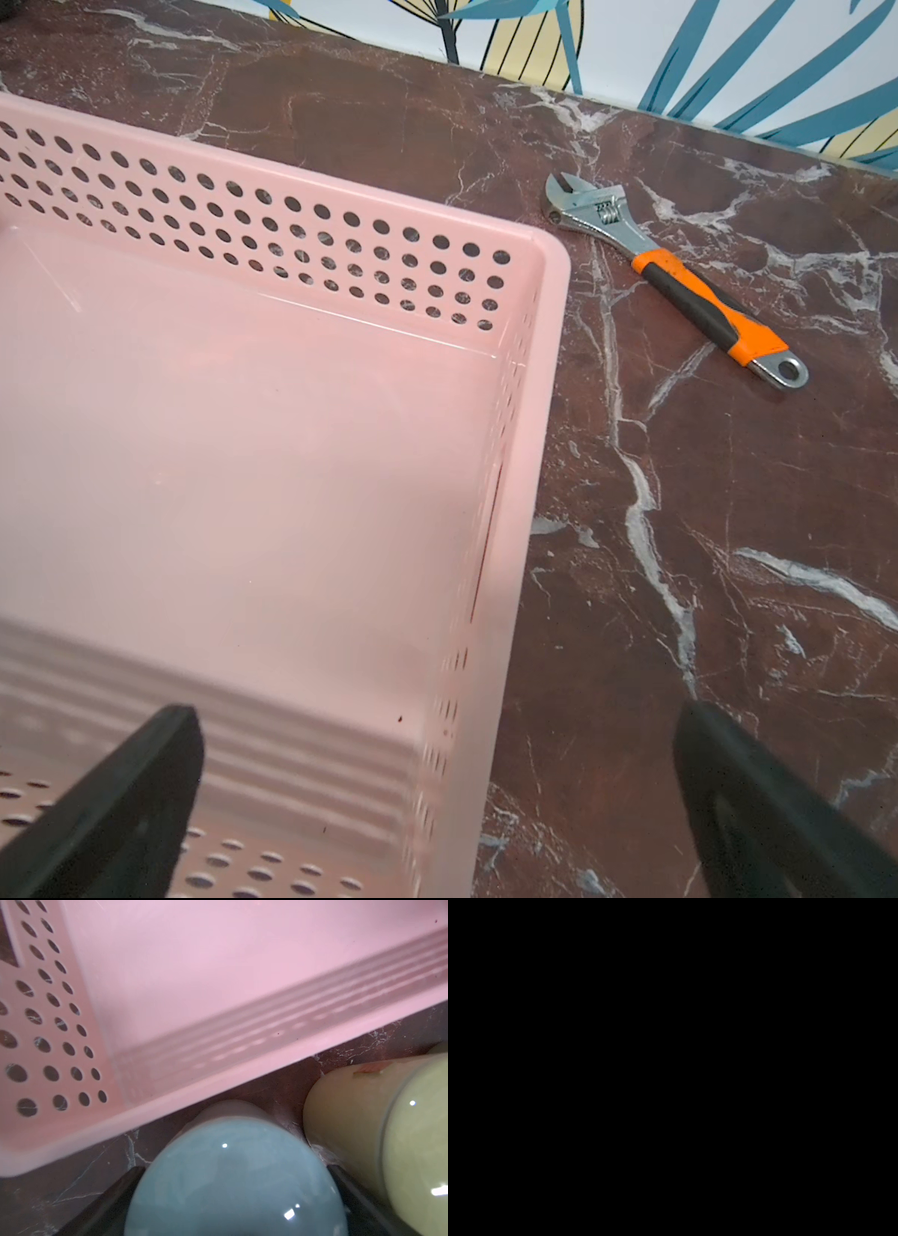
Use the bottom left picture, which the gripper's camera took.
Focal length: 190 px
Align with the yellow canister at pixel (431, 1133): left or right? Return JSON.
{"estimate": "right"}

